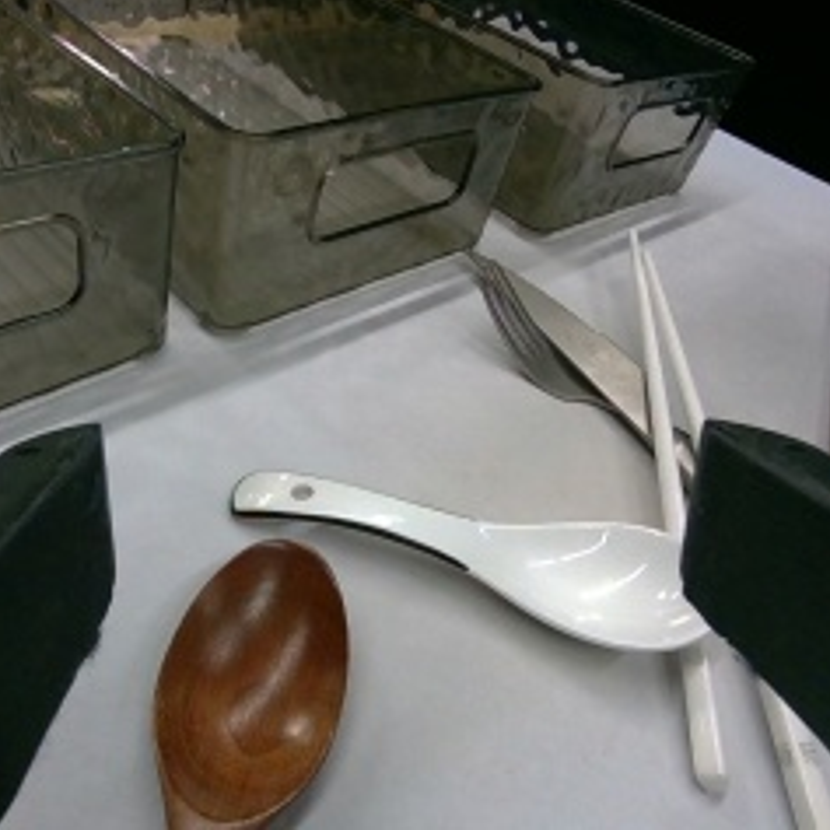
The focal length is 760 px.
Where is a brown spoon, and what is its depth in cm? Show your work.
Pixel: (250, 695)
Edge pixels: (159, 684), (344, 684)
Size in pixels = 344 - 159 = 185 px
Real size ≈ 4.1 cm
Distance from the camera = focal length · real size / size in pixels = 760 · 4.1 / 185 = 16.8 cm
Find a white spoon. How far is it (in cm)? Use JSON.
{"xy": [583, 576], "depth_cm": 21.0}
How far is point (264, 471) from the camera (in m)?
0.231
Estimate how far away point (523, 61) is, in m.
0.335
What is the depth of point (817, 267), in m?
0.411
